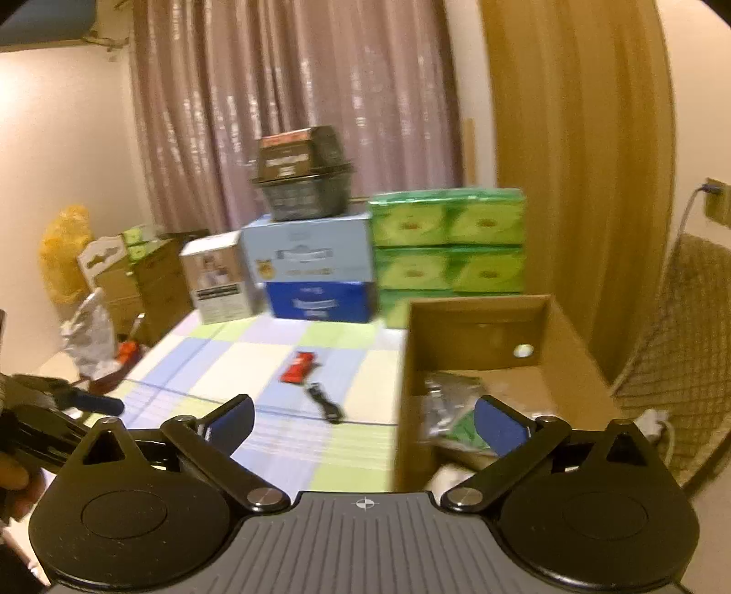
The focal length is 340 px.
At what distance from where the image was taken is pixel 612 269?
71.1cm

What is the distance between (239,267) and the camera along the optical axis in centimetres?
71.6

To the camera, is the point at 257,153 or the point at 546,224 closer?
the point at 257,153

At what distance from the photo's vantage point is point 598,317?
783 millimetres

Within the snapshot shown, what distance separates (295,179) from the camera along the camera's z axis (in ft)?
1.92

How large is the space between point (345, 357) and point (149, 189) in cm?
193.4

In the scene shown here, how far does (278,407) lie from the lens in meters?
0.52

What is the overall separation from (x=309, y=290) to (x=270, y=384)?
0.22 m

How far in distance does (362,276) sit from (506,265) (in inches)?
10.61

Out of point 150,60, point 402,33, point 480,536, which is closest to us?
point 480,536

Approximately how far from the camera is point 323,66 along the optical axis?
129.4 centimetres

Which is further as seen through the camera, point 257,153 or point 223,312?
point 223,312

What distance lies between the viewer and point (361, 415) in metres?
0.48

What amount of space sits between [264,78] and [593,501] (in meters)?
1.83

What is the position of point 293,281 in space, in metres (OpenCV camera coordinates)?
(-0.147, -0.074, 0.701)

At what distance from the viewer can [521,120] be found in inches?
23.49

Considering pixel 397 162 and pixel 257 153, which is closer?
pixel 257 153

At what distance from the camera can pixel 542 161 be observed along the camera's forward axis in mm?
631

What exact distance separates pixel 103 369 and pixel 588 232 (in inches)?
64.01

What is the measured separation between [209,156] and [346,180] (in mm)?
1364

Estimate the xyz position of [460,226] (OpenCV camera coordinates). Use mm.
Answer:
(159, -149, 539)

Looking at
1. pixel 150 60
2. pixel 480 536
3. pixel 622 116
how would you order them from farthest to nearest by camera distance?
pixel 150 60 > pixel 622 116 > pixel 480 536

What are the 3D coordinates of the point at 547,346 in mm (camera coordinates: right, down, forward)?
(276, 44, 463)
